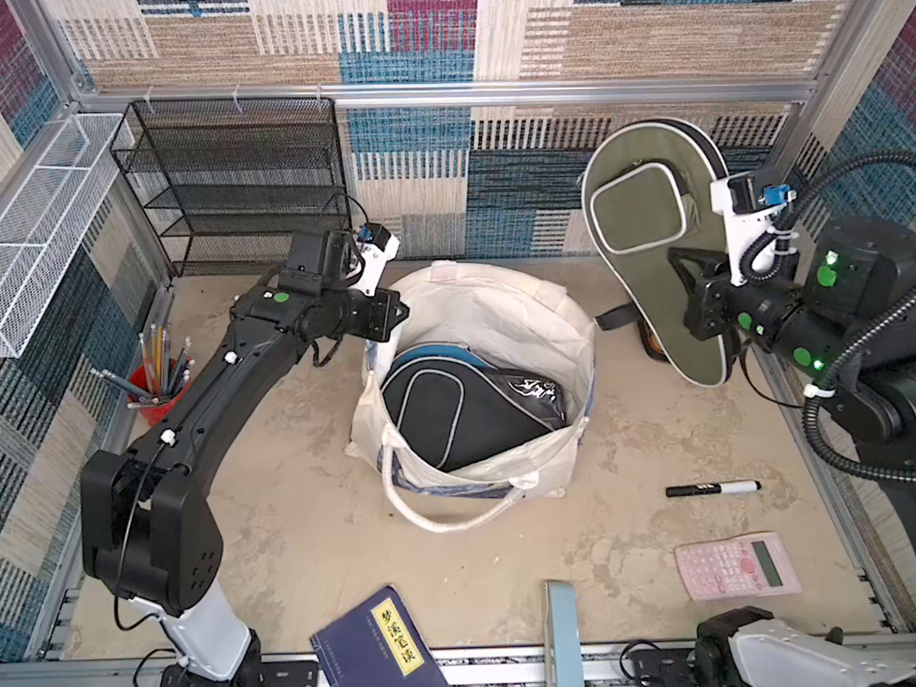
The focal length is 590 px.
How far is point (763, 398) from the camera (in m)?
0.515
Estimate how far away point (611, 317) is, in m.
0.710
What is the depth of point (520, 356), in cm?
92.2
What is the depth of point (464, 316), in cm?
92.8
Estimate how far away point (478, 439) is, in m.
0.848
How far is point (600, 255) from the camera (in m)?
0.702
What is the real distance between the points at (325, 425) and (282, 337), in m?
0.447
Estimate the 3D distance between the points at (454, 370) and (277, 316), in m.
0.352
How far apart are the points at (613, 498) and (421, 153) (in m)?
0.671
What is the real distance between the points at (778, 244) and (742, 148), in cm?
69.5
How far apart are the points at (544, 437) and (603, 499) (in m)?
0.239
